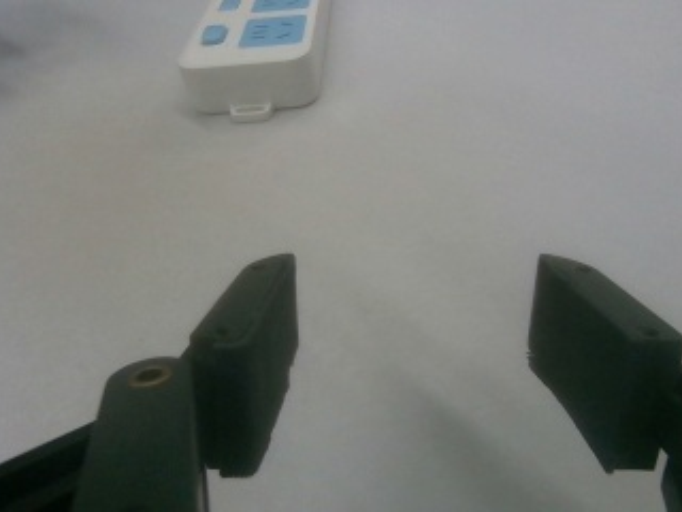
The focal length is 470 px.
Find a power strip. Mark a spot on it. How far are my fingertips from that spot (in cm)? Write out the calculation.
Where the fingertips would meet: pixel (410, 282), depth ≈ 11.2 cm
Power strip: pixel (250, 60), depth ≈ 23.3 cm
Ahead = object depth - fingertip depth = 23.3 - 11.2 = 12.1 cm
Right of the fingertips ≈ -7.1 cm
Down from the fingertips ≈ -10.5 cm
Straight-line distance = √(ahead² + right² + down²) = √(12.1² + (-7.1)² + (-10.5)²) = 17.5 cm
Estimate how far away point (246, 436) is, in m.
0.070
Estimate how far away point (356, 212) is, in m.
0.199
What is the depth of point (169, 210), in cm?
20.9
